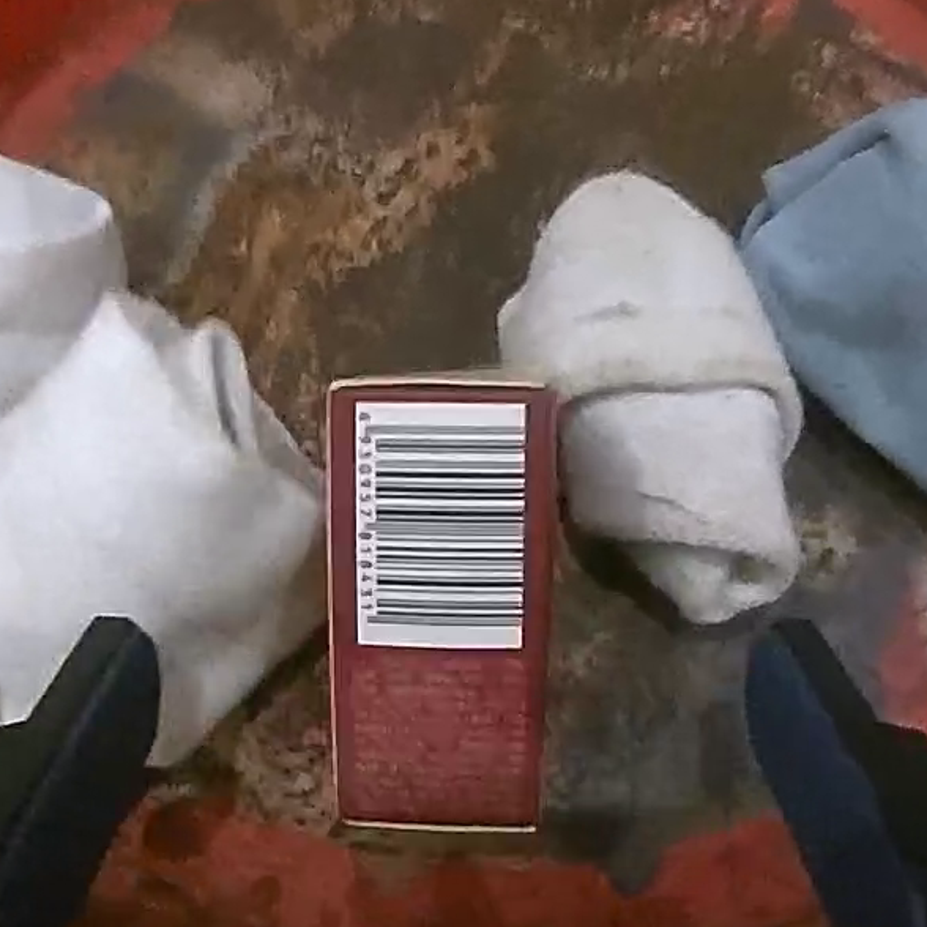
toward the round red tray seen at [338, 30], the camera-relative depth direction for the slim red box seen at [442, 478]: farther
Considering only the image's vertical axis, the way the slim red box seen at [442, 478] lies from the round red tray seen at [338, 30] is down.
